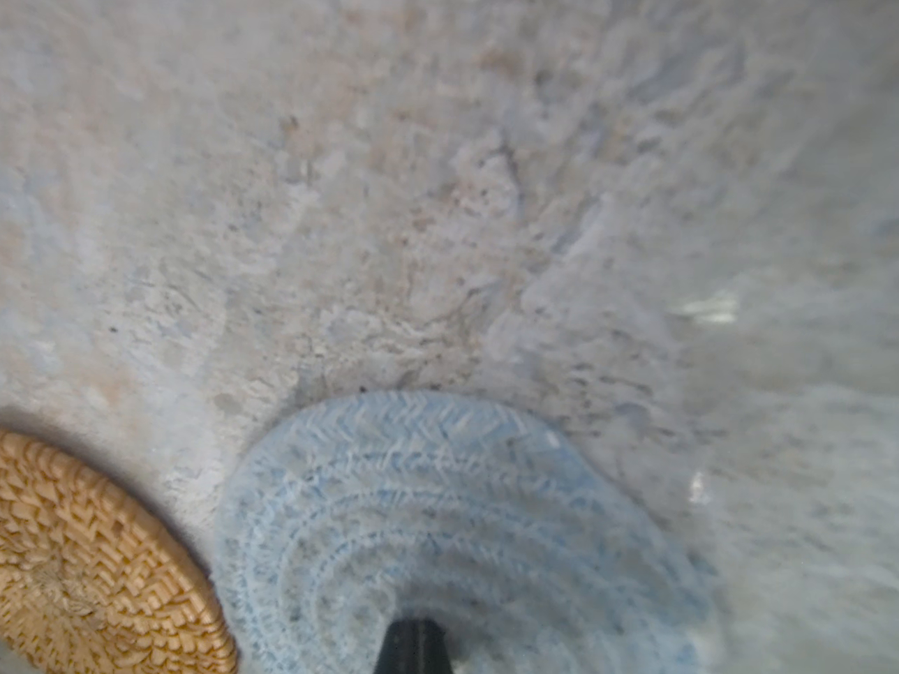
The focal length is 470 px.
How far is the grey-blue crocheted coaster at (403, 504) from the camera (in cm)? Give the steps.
Physical size: about 9.5 cm
Edge pixels: (222, 507), (702, 668)
Apparent size = sqrt((702 - 222)^2 + (668 - 507)^2) = 506 px
Depth = focal length * physical size / apparent size = 470 * 9.5 / 506 = 8.8 cm
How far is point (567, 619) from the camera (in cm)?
8.3
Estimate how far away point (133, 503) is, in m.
0.112
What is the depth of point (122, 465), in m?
0.109
